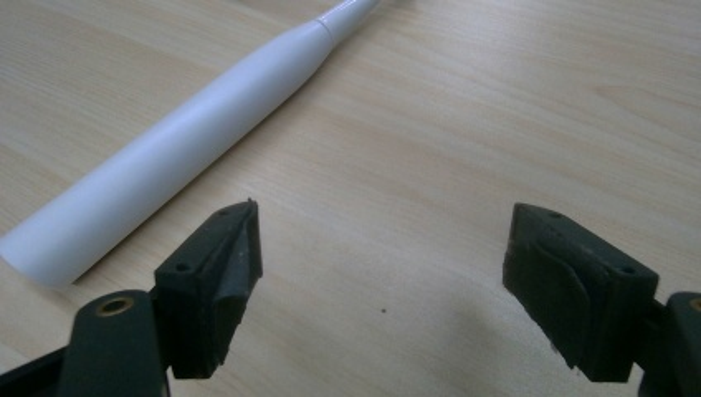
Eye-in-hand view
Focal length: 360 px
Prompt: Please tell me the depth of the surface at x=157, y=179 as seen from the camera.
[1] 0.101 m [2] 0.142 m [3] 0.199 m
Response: [2] 0.142 m

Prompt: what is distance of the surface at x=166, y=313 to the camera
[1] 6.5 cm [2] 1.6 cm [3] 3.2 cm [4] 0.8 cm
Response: [1] 6.5 cm

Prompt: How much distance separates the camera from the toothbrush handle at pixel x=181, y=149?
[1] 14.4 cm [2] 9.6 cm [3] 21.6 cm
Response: [1] 14.4 cm

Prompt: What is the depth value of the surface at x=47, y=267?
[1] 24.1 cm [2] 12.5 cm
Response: [2] 12.5 cm

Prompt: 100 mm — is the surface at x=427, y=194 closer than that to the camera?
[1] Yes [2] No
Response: [2] No

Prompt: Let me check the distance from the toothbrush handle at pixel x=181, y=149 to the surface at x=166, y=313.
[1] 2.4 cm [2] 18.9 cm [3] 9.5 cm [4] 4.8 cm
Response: [3] 9.5 cm

